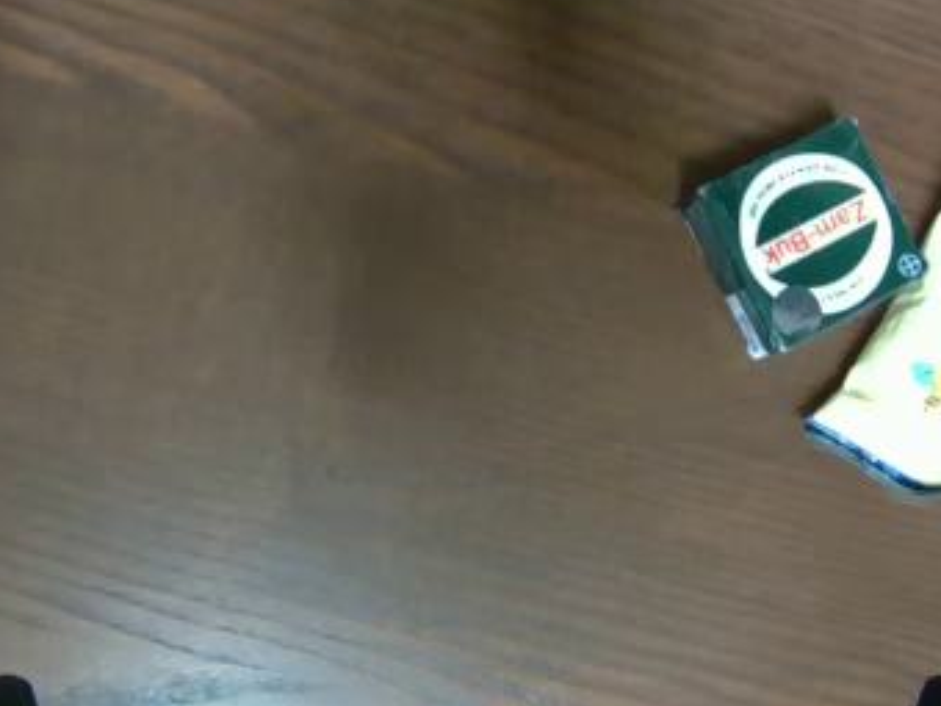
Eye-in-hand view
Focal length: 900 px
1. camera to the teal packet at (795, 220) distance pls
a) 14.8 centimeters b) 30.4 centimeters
b) 30.4 centimeters
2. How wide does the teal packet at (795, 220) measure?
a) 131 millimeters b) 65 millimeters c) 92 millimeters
b) 65 millimeters
